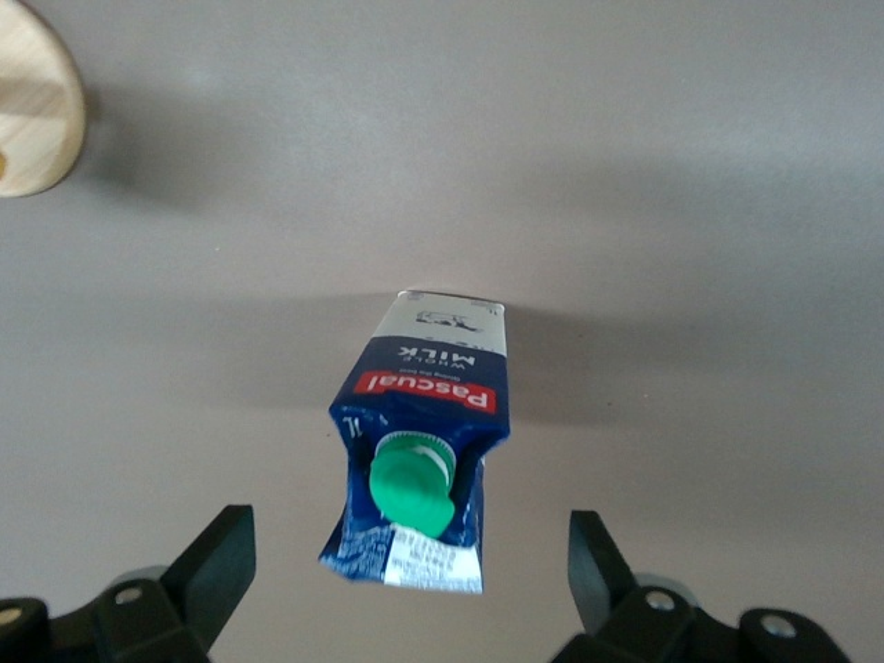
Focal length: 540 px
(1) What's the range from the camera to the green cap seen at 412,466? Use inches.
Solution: Close to 7.1 inches.
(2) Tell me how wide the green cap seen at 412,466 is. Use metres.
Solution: My estimate is 0.028 metres.
